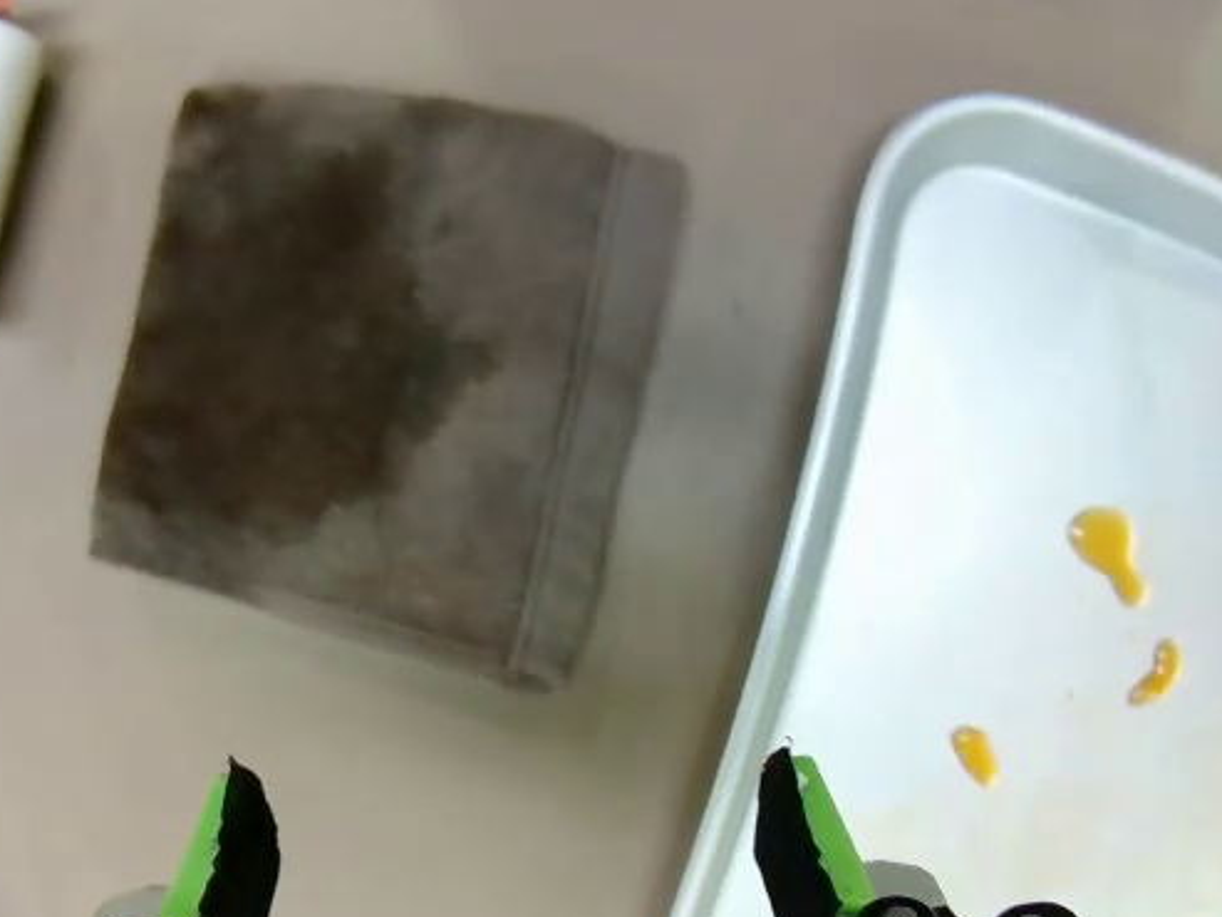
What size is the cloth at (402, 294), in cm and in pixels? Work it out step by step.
Real size ≈ 16.4 cm
Endpoints: (330, 622), (447, 97)
Size in the image = √((447 − 330)² + (622 − 97)²) = 538 px
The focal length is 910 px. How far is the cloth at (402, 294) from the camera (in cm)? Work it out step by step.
Distance = focal length × real size / size in the image = 910 × 16.4 / 538 = 27.7 cm
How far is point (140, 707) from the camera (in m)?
0.31
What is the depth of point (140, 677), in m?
0.31
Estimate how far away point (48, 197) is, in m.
0.30
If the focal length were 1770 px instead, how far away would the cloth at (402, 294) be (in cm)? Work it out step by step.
Distance = focal length × real size / size in the image = 1770 × 16.4 / 538 = 54.0 cm
